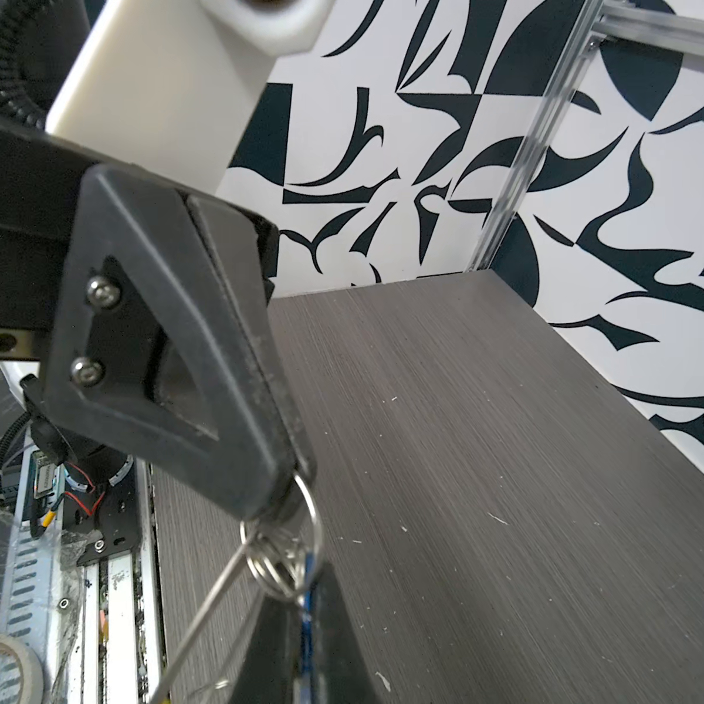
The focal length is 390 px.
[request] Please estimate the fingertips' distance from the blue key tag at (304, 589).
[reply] Looks like 16 millimeters.
